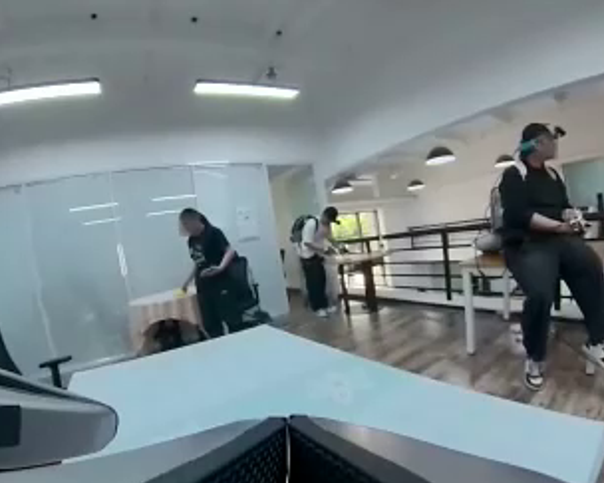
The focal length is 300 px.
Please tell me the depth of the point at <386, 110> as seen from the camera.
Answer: About 338.5 cm from the camera.
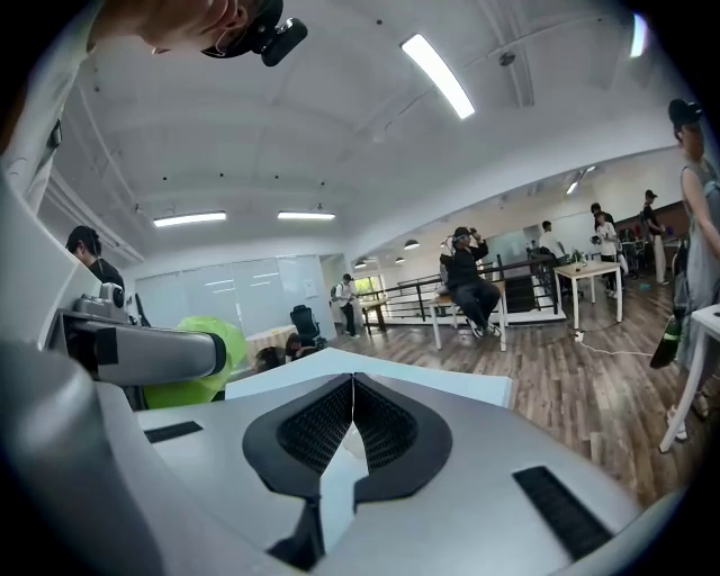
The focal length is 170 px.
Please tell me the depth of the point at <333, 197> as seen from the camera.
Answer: About 352.6 cm from the camera.
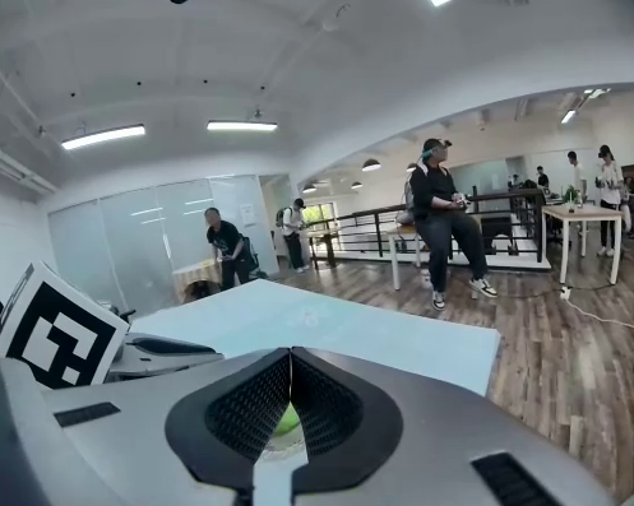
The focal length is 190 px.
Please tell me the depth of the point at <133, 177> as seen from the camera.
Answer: About 227.4 cm from the camera.
